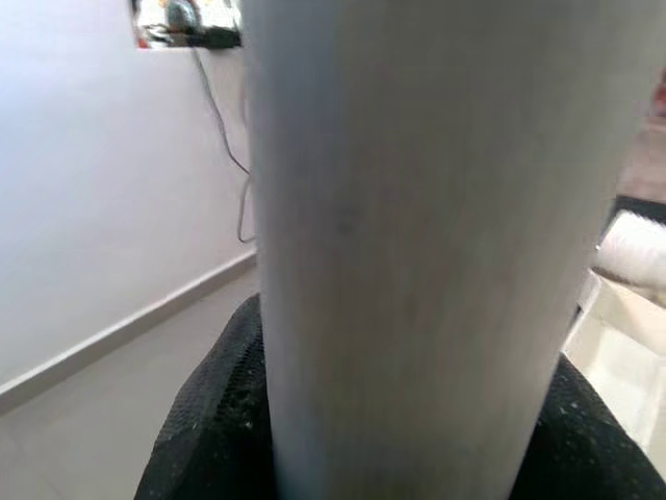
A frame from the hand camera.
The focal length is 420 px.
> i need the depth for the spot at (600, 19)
40 mm
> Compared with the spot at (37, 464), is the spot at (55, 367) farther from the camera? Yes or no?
yes
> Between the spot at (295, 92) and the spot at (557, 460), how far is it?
62 mm
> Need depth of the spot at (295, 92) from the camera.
45 mm
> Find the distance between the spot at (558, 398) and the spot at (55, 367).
1234 mm
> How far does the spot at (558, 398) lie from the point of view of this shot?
63 mm
